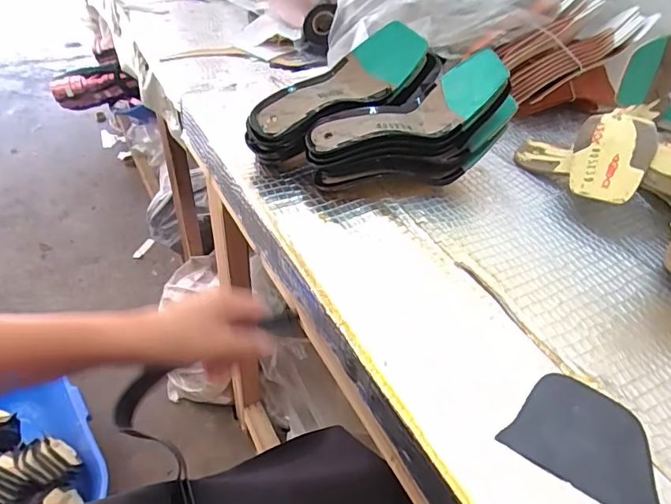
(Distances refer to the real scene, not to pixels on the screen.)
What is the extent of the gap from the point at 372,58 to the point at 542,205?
0.27 meters

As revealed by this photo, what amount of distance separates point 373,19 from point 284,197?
306 millimetres

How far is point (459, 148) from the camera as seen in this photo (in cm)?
55.3

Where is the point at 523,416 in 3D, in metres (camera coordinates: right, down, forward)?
(0.144, 0.126, 0.372)

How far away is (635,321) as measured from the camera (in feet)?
1.48

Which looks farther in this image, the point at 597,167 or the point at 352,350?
the point at 597,167

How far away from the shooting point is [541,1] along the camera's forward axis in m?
0.70

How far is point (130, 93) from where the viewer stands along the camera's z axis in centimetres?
146.8

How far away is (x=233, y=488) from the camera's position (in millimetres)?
472

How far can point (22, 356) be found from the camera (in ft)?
1.26

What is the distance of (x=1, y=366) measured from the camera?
38.2cm

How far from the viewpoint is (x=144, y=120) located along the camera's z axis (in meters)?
1.50

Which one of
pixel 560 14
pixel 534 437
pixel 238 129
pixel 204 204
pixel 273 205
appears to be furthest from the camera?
pixel 204 204

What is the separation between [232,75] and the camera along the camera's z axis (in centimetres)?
78.7

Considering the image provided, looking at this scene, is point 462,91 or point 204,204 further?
point 204,204

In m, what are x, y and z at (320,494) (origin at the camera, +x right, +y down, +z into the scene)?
(-0.015, 0.233, 0.466)

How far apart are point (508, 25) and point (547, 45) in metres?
0.06

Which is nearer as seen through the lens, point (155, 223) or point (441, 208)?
point (441, 208)

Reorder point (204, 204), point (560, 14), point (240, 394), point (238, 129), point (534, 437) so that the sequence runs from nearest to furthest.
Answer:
point (534, 437) < point (560, 14) < point (238, 129) < point (240, 394) < point (204, 204)

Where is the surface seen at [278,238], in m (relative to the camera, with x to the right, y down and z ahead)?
(-0.060, -0.014, 0.507)

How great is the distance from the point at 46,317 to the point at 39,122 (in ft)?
6.10

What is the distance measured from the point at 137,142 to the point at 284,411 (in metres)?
0.98

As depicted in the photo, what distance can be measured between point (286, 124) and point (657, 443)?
1.507 feet
